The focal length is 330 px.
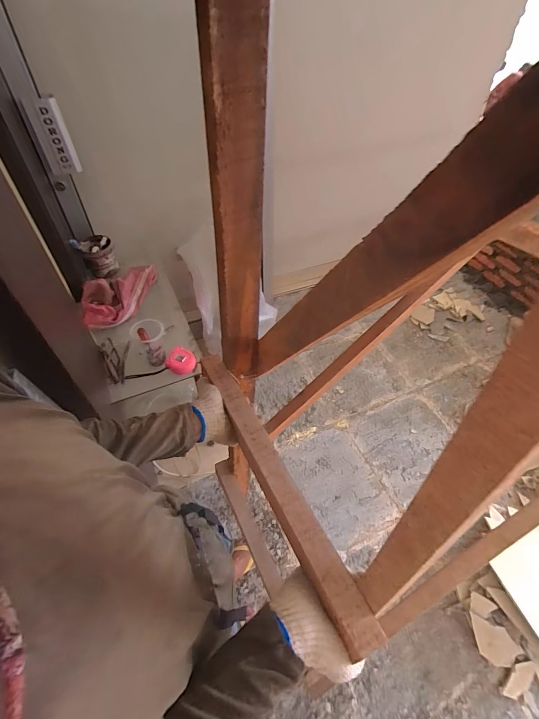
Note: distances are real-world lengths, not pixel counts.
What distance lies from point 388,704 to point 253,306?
1362 mm

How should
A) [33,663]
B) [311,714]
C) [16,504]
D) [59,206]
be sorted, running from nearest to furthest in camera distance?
[33,663] < [16,504] < [311,714] < [59,206]

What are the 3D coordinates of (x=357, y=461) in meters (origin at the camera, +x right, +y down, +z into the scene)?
(0.414, 0.483, 1.563)

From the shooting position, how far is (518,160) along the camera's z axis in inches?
6.42

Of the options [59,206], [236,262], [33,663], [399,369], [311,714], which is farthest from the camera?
[399,369]

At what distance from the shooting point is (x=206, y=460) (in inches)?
61.50

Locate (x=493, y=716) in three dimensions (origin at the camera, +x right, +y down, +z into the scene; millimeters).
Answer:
(718, 1143, 1061)

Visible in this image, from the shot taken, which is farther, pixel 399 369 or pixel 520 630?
pixel 399 369

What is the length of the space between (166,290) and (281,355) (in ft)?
3.196

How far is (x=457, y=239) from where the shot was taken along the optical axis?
202mm

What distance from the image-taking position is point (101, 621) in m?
0.198

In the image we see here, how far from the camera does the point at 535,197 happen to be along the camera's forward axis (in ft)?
0.542

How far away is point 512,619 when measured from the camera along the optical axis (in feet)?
3.761

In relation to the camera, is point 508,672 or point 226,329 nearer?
point 226,329

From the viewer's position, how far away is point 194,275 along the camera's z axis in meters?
1.538

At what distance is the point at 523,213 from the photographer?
17.9cm

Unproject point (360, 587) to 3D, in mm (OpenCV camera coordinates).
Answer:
(102, 255, 370)

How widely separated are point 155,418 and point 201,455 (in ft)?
3.765

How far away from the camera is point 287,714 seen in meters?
1.028

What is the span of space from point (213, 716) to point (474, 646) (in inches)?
52.19

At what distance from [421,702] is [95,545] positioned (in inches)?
56.00

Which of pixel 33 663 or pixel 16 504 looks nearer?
pixel 33 663

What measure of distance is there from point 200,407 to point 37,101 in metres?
1.158
